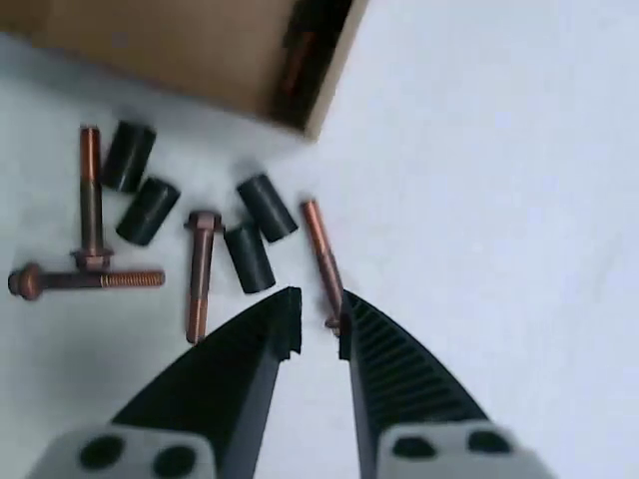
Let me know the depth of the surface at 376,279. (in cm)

23.7 cm.

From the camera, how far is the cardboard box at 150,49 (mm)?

Its depth is about 217 mm.

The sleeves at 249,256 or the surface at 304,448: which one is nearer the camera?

That's the sleeves at 249,256.

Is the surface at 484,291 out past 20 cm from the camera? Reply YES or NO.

YES.

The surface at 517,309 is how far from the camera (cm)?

Looks like 23.9 cm.

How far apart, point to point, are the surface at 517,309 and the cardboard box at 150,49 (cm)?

About 22.7 cm apart.

